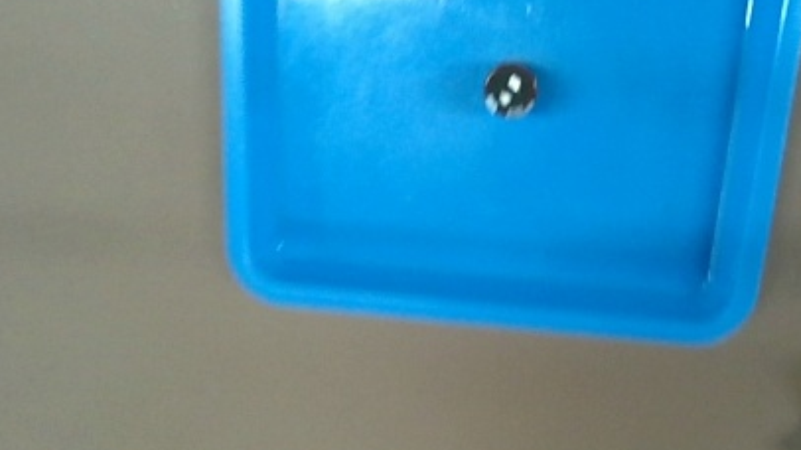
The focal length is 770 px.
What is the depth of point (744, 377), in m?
0.519
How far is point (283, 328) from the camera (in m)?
0.527
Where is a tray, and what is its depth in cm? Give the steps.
Position in the image: (255, 150)
Opposite edges: (224, 81), (788, 122)
Size in the image = sqrt((788 - 224)^2 + (122 - 81)^2) = 565 px
True size: about 33.2 cm
Depth = focal length * true size / size in the image = 770 * 33.2 / 565 = 45.2 cm
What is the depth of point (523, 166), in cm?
48.5
